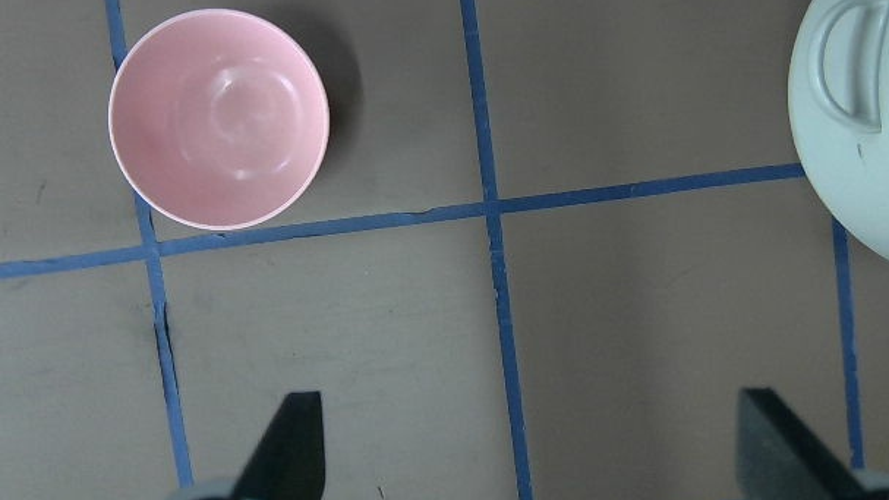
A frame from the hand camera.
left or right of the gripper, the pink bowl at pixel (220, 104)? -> Left.
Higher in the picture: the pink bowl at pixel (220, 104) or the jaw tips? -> The pink bowl at pixel (220, 104).
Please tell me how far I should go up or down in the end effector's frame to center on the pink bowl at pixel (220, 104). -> Up 6 cm.
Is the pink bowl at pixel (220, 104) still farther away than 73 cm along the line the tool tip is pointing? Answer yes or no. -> No.
